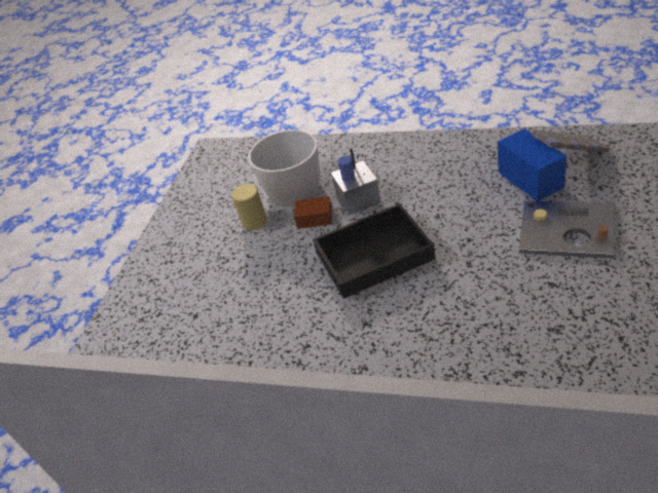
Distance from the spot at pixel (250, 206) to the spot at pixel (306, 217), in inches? 4.0 inches.
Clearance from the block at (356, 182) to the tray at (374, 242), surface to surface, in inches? 2.2 inches.
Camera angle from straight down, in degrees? 48 degrees.
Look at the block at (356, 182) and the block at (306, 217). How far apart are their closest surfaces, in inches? 0.7 inches.
